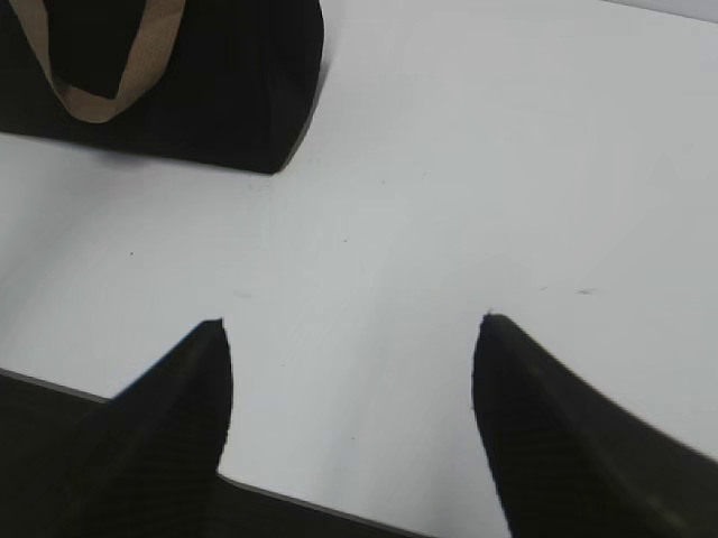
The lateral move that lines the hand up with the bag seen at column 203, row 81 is 100 mm to the left.
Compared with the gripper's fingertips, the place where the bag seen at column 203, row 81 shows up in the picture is higher.
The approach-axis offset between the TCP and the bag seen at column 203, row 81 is 300 mm.
